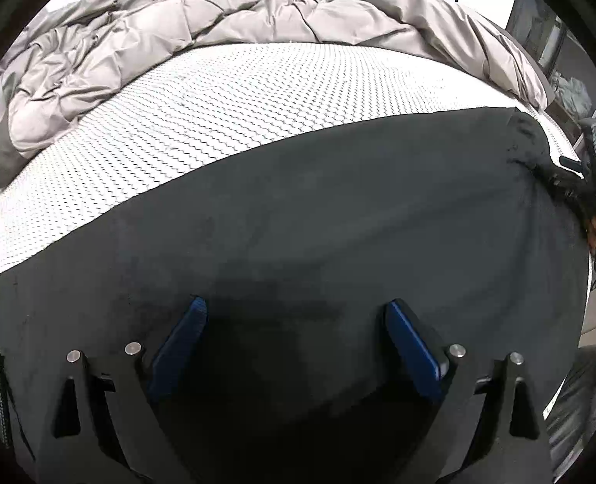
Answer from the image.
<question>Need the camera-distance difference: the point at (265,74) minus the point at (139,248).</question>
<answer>13.1 cm</answer>
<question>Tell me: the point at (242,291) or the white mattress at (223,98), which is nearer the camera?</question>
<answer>the point at (242,291)</answer>
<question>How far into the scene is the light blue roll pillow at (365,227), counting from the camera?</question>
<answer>not found</answer>
